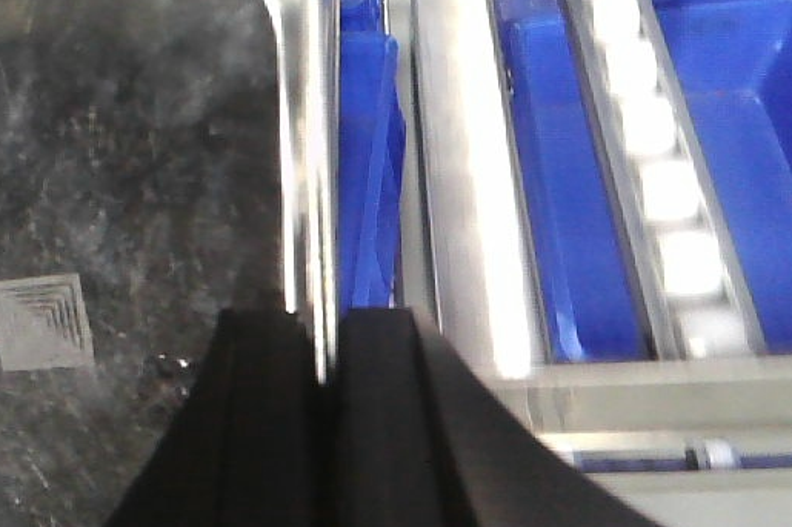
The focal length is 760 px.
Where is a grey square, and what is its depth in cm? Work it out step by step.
Position in the image: (39, 321)
Edge pixels: (34, 277), (44, 370)
Size in pixels = √((44 − 34)² + (370 − 277)²) = 94 px
Real size ≈ 1.9 cm
Depth = focal length × real size ÷ size in pixels = 760 × 1.9 ÷ 94 = 15.4 cm
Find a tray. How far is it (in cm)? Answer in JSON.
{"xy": [66, 149], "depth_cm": 16.3}
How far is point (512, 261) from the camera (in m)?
0.288
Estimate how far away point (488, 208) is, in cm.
30.1
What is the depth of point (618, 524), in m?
0.065
